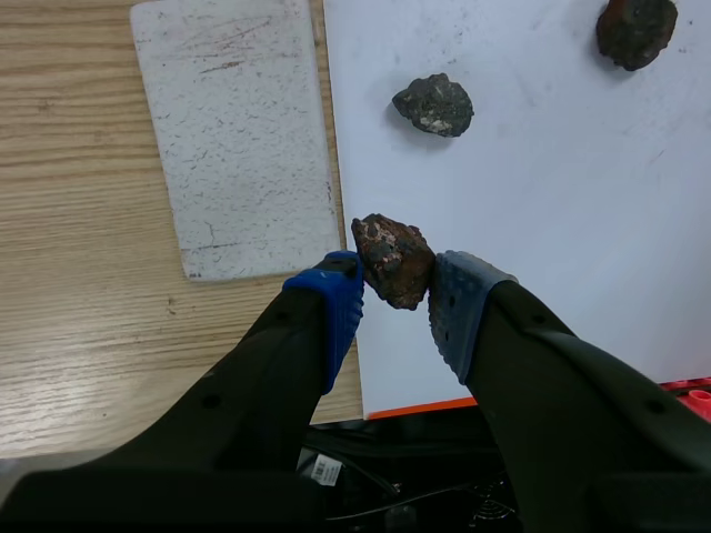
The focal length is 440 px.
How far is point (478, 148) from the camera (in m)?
0.17
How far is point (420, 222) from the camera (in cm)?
18.1
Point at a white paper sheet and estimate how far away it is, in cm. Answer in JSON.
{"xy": [573, 185], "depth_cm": 18.1}
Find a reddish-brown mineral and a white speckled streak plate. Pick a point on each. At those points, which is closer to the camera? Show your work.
Reddish-brown mineral: pixel (396, 254), depth ≈ 12.9 cm
White speckled streak plate: pixel (228, 66), depth ≈ 15.2 cm
Depths: 12.9 < 15.2
Closer: reddish-brown mineral
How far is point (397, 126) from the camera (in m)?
0.17
